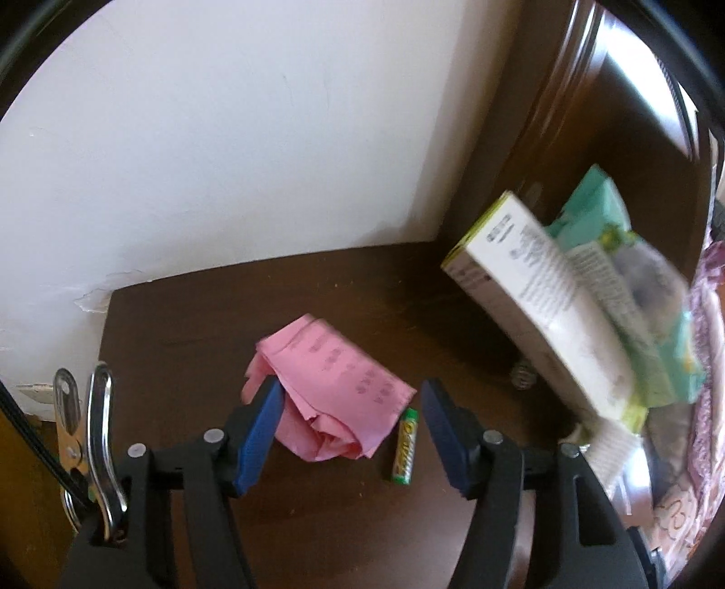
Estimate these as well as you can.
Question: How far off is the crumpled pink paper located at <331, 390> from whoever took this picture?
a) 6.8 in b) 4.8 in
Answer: b

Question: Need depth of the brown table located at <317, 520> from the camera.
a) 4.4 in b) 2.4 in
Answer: a

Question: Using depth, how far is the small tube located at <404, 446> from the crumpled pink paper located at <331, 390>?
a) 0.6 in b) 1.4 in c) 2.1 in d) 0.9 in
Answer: c

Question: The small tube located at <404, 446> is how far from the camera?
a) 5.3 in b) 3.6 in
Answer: a

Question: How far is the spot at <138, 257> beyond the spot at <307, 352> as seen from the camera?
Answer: 0.9 in.

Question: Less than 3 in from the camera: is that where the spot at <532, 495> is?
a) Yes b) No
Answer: b

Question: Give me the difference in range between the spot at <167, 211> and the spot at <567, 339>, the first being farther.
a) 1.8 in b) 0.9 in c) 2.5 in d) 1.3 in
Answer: b

